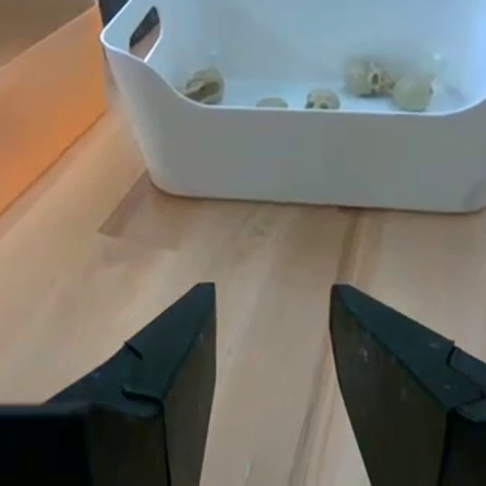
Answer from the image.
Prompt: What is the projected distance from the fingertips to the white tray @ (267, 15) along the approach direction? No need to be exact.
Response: 9 in forward.

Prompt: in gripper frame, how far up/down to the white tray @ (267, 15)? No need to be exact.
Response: 3 in up.

